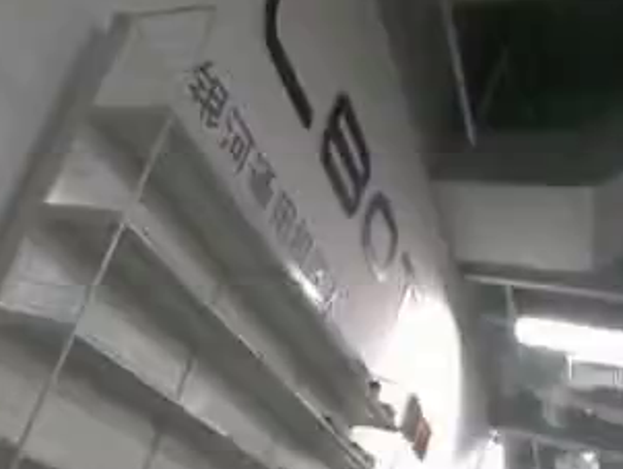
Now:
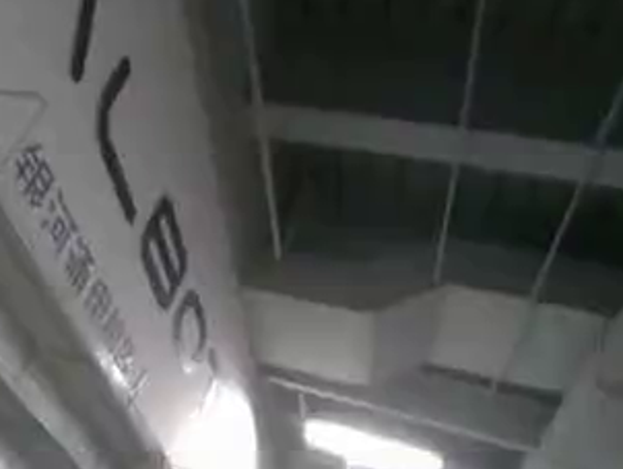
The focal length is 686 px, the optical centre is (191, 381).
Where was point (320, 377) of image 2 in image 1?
[532, 268]
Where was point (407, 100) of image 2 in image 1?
out of view
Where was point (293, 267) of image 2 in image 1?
[492, 148]
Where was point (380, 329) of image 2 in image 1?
[604, 204]
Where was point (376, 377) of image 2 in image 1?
[601, 260]
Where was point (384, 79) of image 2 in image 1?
out of view
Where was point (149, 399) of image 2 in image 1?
[344, 311]
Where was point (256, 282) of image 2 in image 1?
[449, 172]
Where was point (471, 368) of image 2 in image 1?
out of view
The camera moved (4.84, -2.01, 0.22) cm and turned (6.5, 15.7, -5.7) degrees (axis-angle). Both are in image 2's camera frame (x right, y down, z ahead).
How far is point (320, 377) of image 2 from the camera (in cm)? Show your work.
Same point in image 1: (532, 268)
Lens distortion: small
With the camera's turn undone = (532, 268) rotated by (-6.5, -15.7, 5.7) degrees = (324, 376)
Parallax in x = 324 - 320 = 4 px, too small to triangulate
Estimated depth ~ 622.6 cm
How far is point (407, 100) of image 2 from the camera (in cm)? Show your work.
Same point in image 1: out of view, so can't triangulate
Estimated depth ~ 377.2 cm
